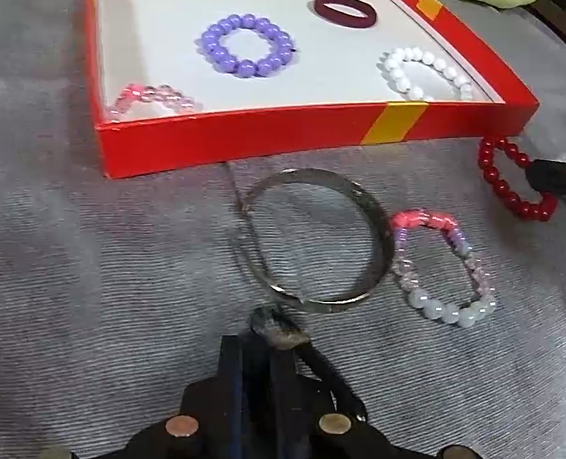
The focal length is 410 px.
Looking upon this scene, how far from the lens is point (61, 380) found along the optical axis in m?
0.105

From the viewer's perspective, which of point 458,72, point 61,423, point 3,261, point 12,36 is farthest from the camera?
point 458,72

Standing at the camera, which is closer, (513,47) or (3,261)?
(3,261)

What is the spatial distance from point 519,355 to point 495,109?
140mm

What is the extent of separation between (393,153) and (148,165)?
11.9 cm

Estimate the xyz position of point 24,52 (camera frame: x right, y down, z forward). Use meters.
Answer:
(-0.152, -0.109, 0.191)

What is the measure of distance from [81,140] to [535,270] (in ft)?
0.747

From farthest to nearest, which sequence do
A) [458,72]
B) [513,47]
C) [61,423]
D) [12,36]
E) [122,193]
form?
1. [513,47]
2. [458,72]
3. [12,36]
4. [122,193]
5. [61,423]

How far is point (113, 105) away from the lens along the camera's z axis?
0.558 ft

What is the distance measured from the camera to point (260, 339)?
124 millimetres

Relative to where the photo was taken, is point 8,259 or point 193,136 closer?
point 8,259

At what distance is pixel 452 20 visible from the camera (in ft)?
0.911

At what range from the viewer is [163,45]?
0.688 feet

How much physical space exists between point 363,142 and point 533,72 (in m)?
0.316

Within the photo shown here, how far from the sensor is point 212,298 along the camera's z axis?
135 millimetres

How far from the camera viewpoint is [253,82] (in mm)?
204

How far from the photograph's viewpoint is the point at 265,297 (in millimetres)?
140

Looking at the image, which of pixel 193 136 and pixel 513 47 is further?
pixel 513 47

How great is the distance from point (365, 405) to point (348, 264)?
5.4cm

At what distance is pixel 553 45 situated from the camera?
45.7 centimetres

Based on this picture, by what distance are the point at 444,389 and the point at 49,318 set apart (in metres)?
0.142

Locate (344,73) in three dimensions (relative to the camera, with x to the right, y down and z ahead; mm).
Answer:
(38, -92, 227)

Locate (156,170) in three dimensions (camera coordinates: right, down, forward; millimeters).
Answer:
(-52, -25, 159)
